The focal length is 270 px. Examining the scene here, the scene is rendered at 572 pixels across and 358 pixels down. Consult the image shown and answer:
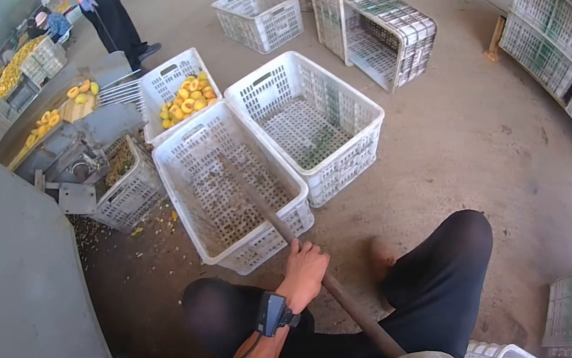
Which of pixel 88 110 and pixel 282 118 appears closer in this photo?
pixel 88 110

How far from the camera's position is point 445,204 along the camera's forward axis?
89.8 cm

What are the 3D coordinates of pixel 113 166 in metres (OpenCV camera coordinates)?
(-0.945, -0.071, 1.260)

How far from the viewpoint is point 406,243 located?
2.831 ft

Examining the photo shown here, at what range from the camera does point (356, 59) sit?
1289 mm

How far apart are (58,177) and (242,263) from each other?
73.3cm

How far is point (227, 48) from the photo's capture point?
5.827 feet

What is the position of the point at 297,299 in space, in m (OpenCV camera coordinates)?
(0.019, 0.196, 0.409)

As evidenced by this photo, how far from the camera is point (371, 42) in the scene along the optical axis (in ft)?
4.354

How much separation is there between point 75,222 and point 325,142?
4.616 ft

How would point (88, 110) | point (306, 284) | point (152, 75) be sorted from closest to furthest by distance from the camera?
point (306, 284) → point (88, 110) → point (152, 75)

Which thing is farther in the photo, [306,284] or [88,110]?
[88,110]

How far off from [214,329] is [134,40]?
2.039 m

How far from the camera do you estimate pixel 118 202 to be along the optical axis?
0.944 metres

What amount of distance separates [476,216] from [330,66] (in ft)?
4.034

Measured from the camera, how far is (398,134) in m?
1.078

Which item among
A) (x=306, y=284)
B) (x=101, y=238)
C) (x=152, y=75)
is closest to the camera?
(x=306, y=284)

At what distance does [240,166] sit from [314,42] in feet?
2.955

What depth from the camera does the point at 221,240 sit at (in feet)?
3.241

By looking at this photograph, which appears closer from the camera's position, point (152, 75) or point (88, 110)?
point (88, 110)

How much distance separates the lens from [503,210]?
826 millimetres

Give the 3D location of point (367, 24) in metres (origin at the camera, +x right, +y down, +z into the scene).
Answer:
(0.491, -0.912, 1.358)

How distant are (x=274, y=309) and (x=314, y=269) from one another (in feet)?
0.368
